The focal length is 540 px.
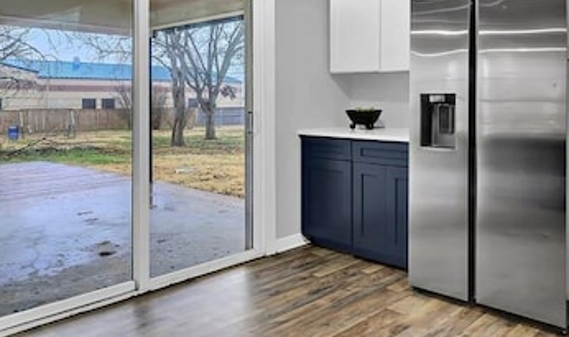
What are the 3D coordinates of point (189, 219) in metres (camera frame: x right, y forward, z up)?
(-0.66, 4.02, -0.36)

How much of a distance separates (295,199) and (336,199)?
0.42 m

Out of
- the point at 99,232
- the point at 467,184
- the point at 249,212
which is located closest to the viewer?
the point at 467,184

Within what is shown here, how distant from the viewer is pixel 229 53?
13.3 feet

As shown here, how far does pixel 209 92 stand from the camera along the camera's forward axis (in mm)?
3966

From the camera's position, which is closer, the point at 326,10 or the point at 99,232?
the point at 99,232

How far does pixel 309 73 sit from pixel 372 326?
2290 millimetres

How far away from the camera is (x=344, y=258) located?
163 inches

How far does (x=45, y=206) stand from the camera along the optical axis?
3.33 metres

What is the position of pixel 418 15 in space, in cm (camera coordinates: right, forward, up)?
(82, 320, 94)

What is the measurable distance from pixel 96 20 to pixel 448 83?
6.96ft

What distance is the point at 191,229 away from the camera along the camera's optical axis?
406 cm

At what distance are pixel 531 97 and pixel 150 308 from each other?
2.46 m

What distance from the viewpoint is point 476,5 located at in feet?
9.45

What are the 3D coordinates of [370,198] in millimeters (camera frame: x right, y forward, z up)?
(644, 3935, -217)

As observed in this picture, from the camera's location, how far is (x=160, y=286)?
365 cm

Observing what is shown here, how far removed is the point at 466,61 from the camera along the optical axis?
295cm

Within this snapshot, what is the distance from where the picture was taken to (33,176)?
326cm

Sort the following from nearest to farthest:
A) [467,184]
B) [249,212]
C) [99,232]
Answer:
[467,184] → [99,232] → [249,212]

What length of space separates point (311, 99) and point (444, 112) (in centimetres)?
146

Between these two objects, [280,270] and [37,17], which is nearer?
[37,17]

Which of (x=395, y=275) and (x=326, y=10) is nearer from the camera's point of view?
(x=395, y=275)

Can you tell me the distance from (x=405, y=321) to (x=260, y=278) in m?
1.15
